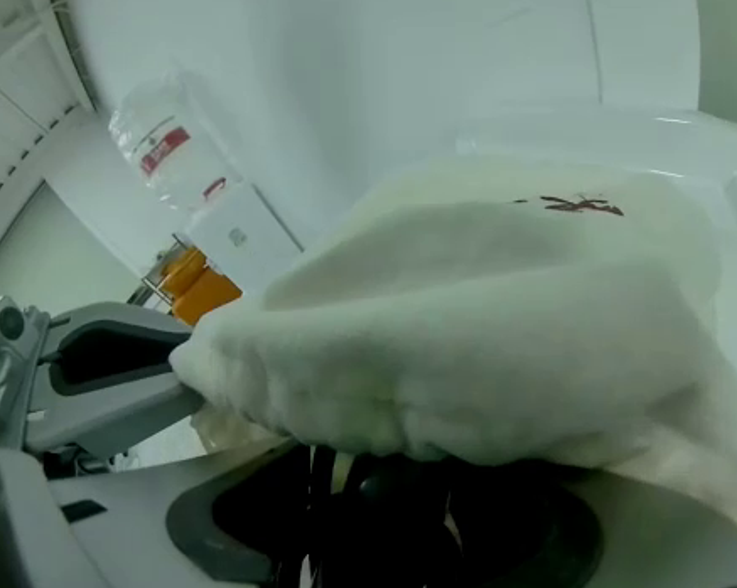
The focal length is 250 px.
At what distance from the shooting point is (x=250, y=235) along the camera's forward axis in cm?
87.4

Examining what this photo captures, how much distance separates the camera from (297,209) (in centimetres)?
78.5

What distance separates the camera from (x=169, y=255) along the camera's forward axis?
108.38 inches

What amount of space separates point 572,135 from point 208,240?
3.136 feet

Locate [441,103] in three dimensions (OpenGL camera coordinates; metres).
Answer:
(0.089, 0.243, -0.278)

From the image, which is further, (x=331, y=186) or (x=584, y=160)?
(x=331, y=186)

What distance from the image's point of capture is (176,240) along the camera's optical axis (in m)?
2.791

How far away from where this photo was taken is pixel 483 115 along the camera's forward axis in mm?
254

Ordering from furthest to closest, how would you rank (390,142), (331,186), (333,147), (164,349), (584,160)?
1. (331,186)
2. (333,147)
3. (390,142)
4. (584,160)
5. (164,349)

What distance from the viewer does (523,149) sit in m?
0.233

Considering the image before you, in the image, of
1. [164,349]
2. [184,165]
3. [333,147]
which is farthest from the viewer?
[184,165]

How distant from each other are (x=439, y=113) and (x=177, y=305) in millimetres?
1618

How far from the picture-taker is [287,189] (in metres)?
0.722

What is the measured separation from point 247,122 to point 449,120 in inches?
21.90

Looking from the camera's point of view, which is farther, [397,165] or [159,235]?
[159,235]

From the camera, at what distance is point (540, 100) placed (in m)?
0.199

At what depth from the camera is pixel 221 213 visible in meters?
0.793

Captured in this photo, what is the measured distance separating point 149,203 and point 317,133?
3354mm

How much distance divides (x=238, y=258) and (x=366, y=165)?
0.635 meters

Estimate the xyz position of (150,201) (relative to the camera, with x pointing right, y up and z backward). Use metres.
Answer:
(-2.631, 1.159, -2.501)

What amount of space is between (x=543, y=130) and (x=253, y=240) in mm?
904

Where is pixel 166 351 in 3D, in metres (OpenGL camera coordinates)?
(-0.117, -0.031, -0.123)

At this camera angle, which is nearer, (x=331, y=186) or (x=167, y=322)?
(x=167, y=322)
